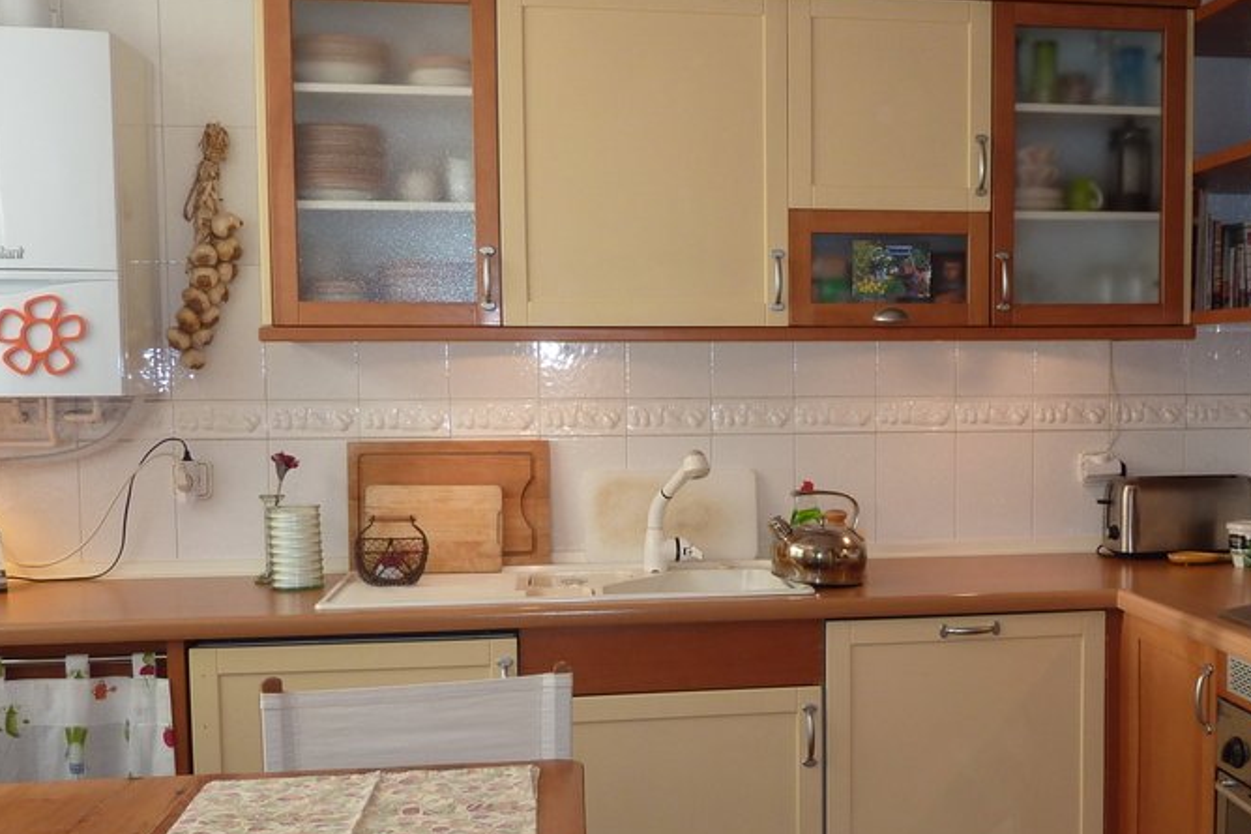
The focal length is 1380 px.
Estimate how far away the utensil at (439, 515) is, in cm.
310.8
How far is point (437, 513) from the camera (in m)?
3.099
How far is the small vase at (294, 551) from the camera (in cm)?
291.4
